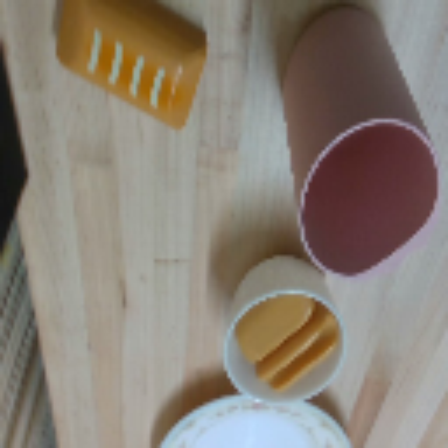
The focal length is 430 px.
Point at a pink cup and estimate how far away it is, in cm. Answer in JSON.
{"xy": [341, 183], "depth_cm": 29.5}
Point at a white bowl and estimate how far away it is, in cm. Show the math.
Position in the image: (232, 421)
Edge pixels: (180, 421), (334, 421)
Apparent span = 334 - 180 = 154 px
True span ≈ 16.7 cm
Distance = focal length · true span / apparent span = 430 · 16.7 / 154 = 46.6 cm
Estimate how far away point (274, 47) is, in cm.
29.9
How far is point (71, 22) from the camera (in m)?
0.28
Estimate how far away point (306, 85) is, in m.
0.26
